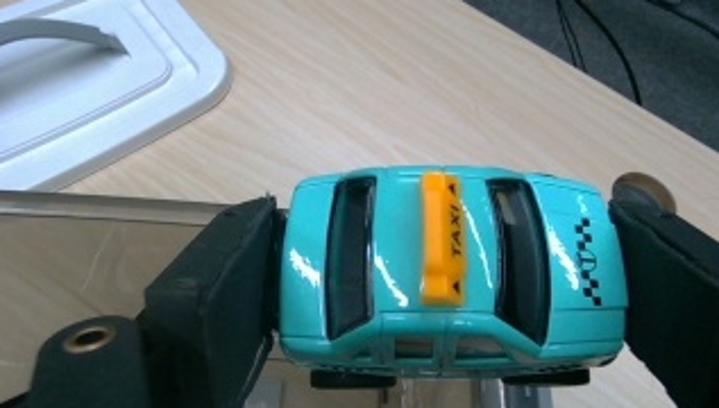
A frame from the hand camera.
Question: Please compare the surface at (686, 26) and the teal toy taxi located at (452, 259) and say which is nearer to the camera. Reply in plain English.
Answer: Depth-wise, of the surface at (686, 26) and the teal toy taxi located at (452, 259), the nearer is the teal toy taxi located at (452, 259).

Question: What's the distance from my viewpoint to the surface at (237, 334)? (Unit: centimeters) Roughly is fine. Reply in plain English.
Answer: In this image, the depth of the surface at (237, 334) is roughly 8 cm.

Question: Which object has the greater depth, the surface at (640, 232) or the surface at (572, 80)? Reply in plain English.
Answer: Comparing the surface at (640, 232) with the surface at (572, 80), the object at greater depth is the surface at (572, 80).

